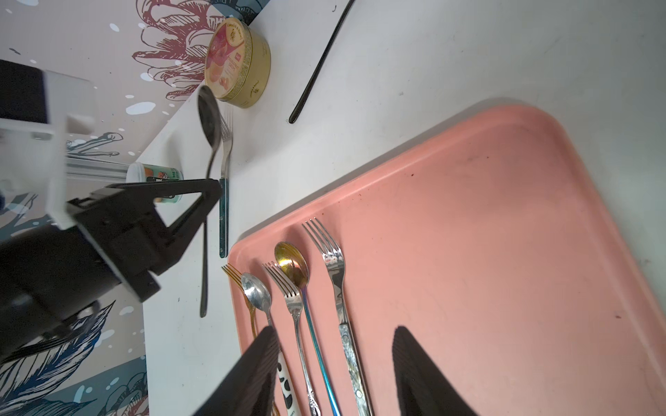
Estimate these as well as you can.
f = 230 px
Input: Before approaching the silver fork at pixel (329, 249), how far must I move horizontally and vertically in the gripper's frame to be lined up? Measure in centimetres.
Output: 0.6 centimetres to the left and 6.4 centimetres down
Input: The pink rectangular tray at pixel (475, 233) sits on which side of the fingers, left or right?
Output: right
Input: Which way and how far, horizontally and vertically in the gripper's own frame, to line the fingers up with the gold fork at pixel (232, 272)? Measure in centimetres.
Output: 14.2 centimetres to the left and 13.4 centimetres down
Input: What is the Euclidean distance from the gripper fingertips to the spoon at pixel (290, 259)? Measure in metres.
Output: 0.170 metres
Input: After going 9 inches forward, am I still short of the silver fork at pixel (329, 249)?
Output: no
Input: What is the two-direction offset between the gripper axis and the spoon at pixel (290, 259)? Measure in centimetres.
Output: 4.9 centimetres to the left and 7.6 centimetres down
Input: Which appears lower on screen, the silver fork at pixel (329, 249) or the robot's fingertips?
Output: the robot's fingertips
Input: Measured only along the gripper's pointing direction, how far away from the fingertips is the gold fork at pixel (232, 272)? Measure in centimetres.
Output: 18.8 centimetres
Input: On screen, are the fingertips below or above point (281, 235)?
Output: below
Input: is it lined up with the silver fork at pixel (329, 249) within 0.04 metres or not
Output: no
